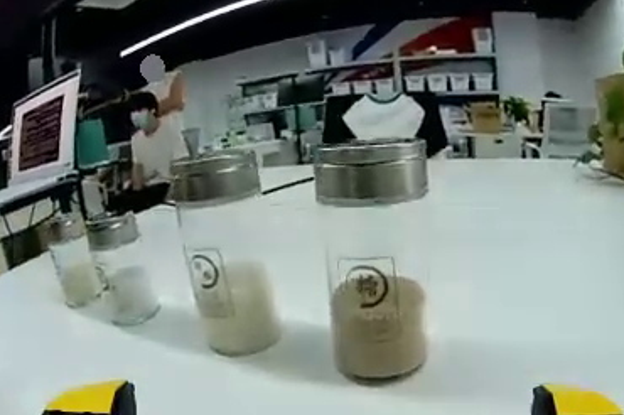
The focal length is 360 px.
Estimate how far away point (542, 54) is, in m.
3.854
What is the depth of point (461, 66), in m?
4.251
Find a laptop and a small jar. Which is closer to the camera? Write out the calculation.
Laptop: pixel (43, 118), depth ≈ 62.3 cm
Small jar: pixel (368, 183), depth ≈ 14.3 cm
Compare the depths: 14.3 < 62.3
Closer: small jar
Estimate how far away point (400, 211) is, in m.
0.148
